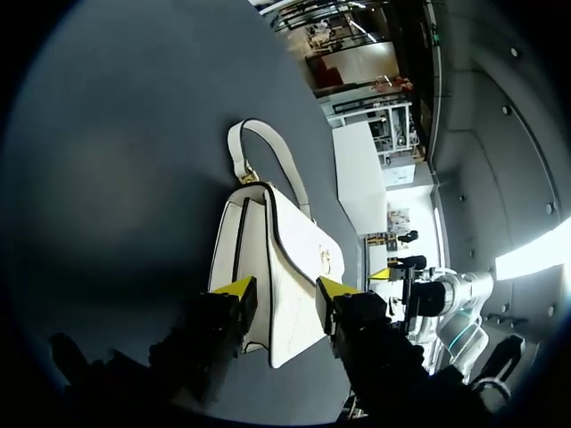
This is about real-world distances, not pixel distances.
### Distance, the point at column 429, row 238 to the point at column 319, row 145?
The distance separating the point at column 429, row 238 and the point at column 319, row 145 is roughly 5587 mm.

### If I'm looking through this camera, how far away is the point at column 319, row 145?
In camera coordinates, the point at column 319, row 145 has a depth of 486 mm.

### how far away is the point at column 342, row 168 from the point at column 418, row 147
distance from the point at column 418, row 147 to the point at column 342, row 168 is roughly 4854 mm

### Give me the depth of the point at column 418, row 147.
The point at column 418, row 147 appears at a camera distance of 3807 mm.

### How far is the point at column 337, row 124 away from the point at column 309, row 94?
From the point at column 337, row 124 to the point at column 309, row 94 it is 3155 mm.

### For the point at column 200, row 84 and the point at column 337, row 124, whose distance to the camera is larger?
Comparing the point at column 200, row 84 with the point at column 337, row 124, the object at greater depth is the point at column 337, row 124.

